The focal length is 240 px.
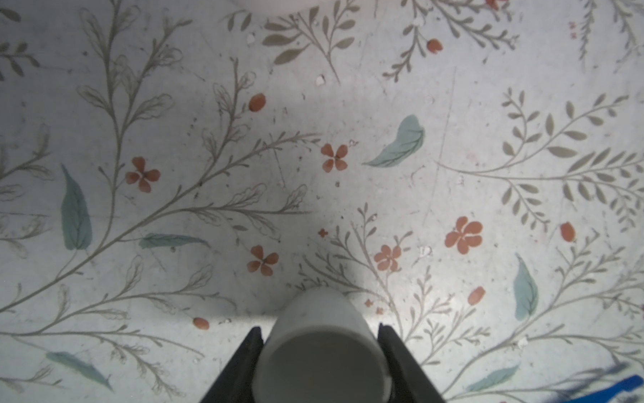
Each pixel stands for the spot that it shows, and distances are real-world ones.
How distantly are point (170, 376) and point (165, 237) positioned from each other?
0.068m

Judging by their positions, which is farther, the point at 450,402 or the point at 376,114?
the point at 450,402

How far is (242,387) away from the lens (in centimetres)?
6.7

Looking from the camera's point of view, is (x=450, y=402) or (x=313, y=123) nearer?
(x=313, y=123)

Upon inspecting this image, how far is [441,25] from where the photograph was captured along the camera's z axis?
0.097 meters

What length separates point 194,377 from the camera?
120 mm

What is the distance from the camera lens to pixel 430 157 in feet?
0.345

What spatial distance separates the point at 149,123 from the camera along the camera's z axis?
0.101 meters

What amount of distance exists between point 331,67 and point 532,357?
0.162 metres

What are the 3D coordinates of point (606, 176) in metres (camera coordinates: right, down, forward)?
(0.126, -0.011, 0.108)

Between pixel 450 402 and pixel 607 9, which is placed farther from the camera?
pixel 450 402

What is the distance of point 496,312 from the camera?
117 millimetres

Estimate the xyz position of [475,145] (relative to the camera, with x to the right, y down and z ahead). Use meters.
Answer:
(0.066, -0.023, 0.105)

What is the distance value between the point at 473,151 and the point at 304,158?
0.073 m

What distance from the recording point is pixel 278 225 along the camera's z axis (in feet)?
0.356

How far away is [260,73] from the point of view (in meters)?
0.098
